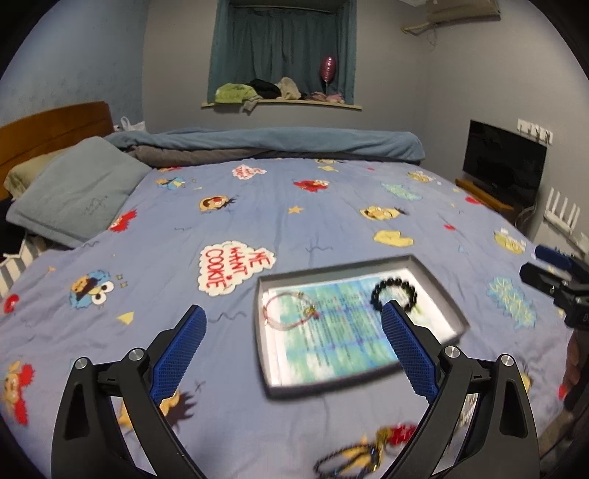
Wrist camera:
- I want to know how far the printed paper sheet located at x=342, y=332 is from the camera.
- 0.305m
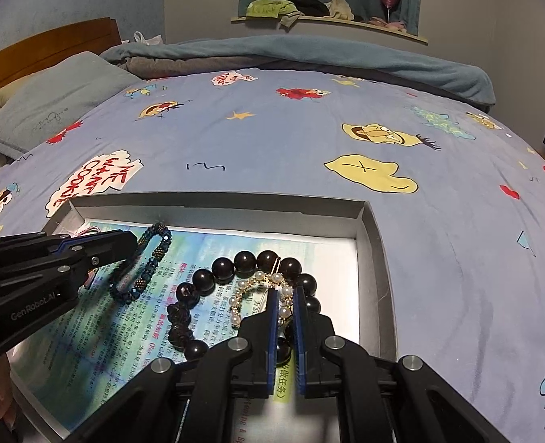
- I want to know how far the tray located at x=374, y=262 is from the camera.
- 0.129m
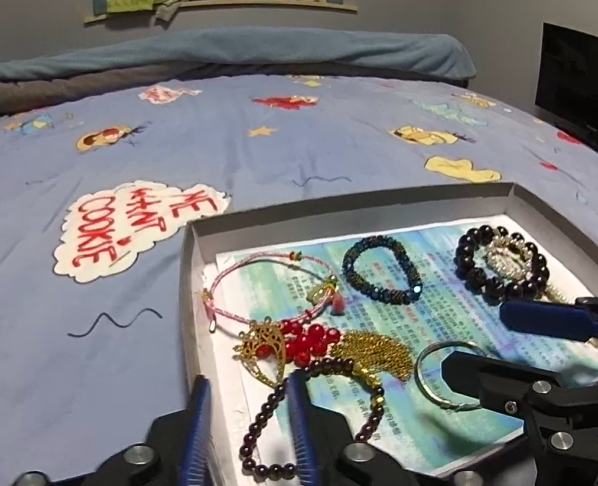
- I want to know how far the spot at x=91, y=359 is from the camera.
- 0.165m
